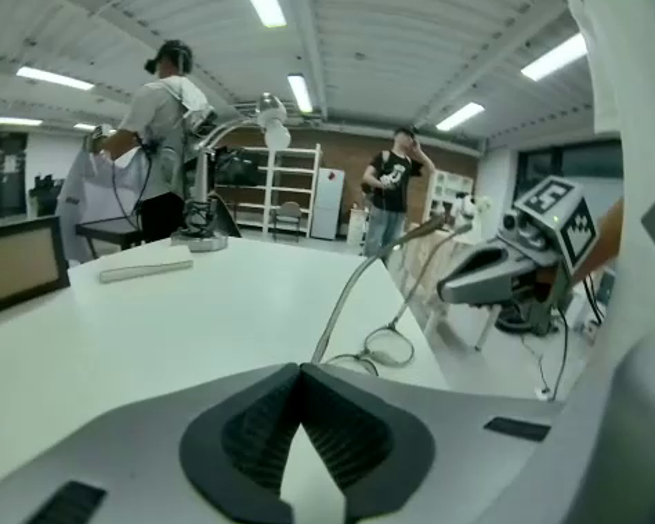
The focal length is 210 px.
Which one's further back, point (347, 68) or point (158, 122)? Answer: Point (347, 68), it's more distant.
Which one's further back, point (234, 353) or point (444, 311)? Answer: Point (444, 311), it's more distant.
Which one's further back, point (144, 264) or point (357, 257)? Answer: Point (357, 257), it's more distant.
How much distance separates the camera from point (318, 174)? Answer: 4.093 m.
